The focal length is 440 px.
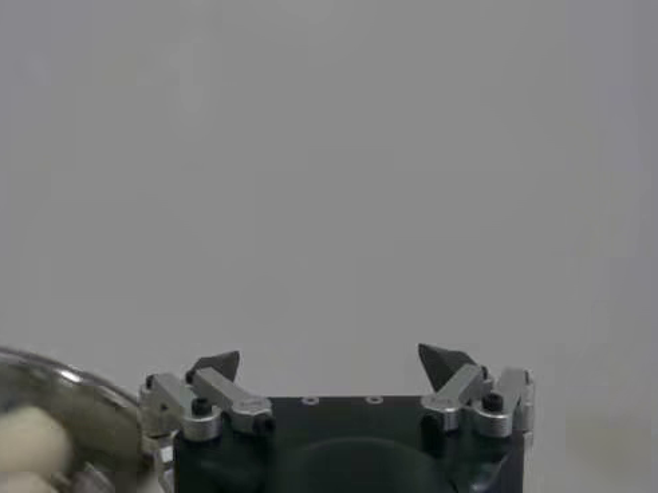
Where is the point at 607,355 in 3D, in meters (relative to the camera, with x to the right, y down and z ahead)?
(0.321, 0.126, 0.515)

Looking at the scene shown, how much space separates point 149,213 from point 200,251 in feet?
0.37

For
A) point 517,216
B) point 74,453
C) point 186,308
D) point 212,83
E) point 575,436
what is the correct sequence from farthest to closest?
point 212,83, point 186,308, point 517,216, point 575,436, point 74,453

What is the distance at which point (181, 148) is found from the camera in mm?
709

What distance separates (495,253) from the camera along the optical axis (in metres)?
0.57

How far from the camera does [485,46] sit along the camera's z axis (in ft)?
2.13

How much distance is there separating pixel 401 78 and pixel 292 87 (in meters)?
0.17

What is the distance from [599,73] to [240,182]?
52.0cm

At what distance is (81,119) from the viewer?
2.479 feet

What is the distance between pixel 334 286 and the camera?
61.4 cm

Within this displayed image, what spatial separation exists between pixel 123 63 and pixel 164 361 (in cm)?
52.3

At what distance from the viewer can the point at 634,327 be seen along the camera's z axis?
51.7 centimetres

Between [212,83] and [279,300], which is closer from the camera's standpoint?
[279,300]

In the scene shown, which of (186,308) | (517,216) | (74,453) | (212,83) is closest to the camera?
(74,453)

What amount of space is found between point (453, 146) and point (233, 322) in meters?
0.40

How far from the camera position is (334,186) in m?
0.65

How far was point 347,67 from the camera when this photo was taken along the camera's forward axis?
694 mm

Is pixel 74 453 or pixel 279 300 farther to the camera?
pixel 279 300

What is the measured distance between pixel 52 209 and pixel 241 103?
367mm

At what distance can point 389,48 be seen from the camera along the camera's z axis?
68.5 cm

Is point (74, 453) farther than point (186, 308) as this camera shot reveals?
No

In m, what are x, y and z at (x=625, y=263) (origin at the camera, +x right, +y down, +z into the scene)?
(0.351, 0.020, 0.534)

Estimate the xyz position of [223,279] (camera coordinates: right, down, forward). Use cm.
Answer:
(-15.7, 4.9, 64.6)
